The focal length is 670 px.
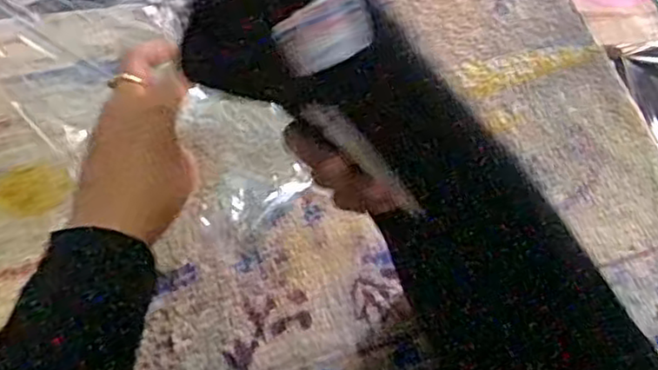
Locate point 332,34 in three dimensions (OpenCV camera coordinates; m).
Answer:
(0.003, -0.070, 0.305)

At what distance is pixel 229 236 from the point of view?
0.492m

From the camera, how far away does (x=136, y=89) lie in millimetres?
424

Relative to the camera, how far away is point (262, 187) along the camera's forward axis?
0.512m

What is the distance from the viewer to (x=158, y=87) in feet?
1.398

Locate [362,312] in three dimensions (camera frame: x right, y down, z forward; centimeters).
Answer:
(2.6, 8.5, 46.4)

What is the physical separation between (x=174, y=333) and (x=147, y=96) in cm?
15.3

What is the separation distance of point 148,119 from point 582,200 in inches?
12.63

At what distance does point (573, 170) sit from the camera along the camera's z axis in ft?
1.697

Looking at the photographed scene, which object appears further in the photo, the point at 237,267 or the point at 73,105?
the point at 73,105

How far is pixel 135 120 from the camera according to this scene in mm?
420

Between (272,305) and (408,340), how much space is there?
94mm

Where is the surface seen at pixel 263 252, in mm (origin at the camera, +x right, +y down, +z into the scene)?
(-42, 45, 487)

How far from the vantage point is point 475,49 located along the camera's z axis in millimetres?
584

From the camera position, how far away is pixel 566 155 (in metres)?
0.526

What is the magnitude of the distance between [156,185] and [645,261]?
13.66 inches

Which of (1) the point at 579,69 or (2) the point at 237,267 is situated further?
(1) the point at 579,69

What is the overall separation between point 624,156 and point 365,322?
10.03 inches

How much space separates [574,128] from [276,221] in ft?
0.848

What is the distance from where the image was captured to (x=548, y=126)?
0.541 meters
